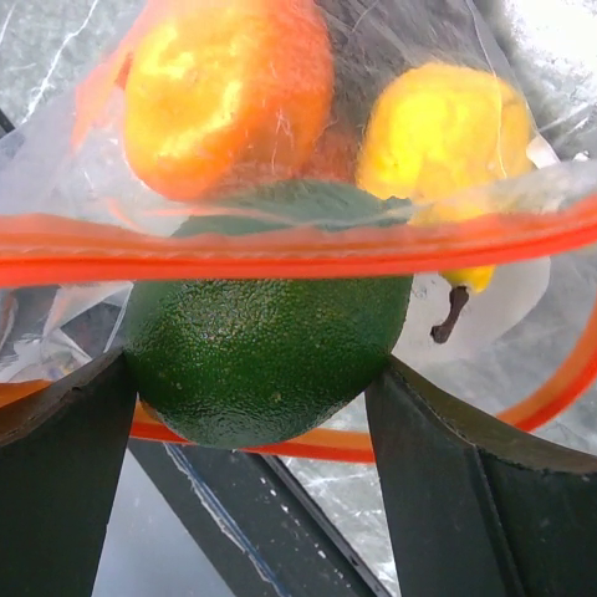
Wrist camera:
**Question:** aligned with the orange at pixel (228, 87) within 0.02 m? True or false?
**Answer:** False

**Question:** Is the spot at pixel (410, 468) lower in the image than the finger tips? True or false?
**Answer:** True

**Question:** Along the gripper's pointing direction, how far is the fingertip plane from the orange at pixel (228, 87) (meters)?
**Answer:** 0.072

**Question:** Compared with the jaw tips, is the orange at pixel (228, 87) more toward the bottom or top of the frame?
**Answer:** Top

